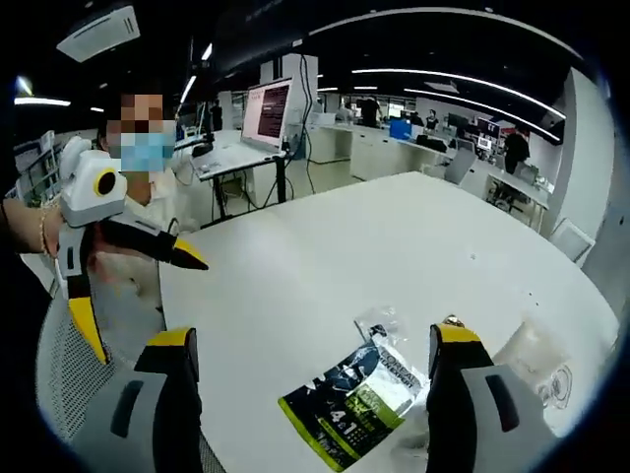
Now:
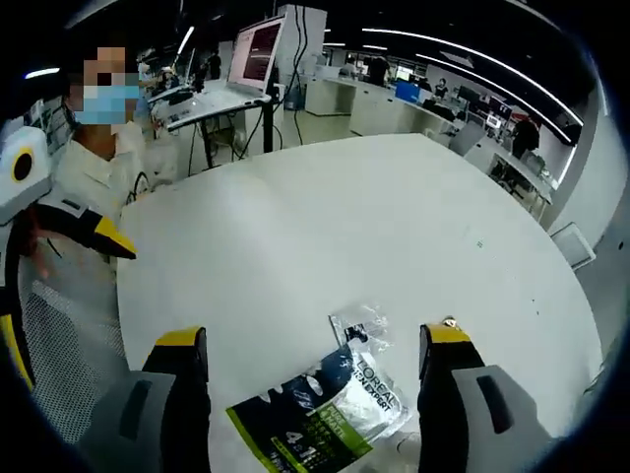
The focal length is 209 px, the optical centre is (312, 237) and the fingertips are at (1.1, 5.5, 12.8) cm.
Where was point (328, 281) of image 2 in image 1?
[350, 296]
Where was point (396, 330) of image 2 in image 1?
[408, 328]
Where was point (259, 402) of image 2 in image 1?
[306, 390]
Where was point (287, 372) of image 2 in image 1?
[326, 364]
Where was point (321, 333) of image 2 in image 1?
[349, 333]
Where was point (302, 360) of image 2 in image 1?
[335, 354]
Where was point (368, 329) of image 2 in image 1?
[386, 328]
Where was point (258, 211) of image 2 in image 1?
[285, 249]
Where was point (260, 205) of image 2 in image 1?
[286, 245]
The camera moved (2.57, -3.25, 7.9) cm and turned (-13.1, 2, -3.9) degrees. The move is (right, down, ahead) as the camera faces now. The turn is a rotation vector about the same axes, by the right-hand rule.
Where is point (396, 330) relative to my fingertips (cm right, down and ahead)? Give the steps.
In image 1: (408, 328)
Lens distortion: too large to triangulate
Depth: about 21.6 cm
Right of the camera: about 10.0 cm
Down from the camera: about 11.1 cm
From the fingertips = (right, down, depth) - fingertips = (10.0, 11.1, 21.6) - (1.1, 5.5, 12.8) = (8.9, 5.6, 8.8) cm
Would closing now pinch that exact spot? no
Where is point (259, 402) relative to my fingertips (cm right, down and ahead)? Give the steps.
In image 1: (306, 390)
Lens distortion: too large to triangulate
Depth: about 15.1 cm
Right of the camera: about -5.1 cm
Down from the camera: about 16.1 cm
From the fingertips = (right, down, depth) - fingertips = (-5.1, 16.1, 15.1) - (1.1, 5.5, 12.8) = (-6.2, 10.6, 2.3) cm
Would closing now pinch that exact spot? no
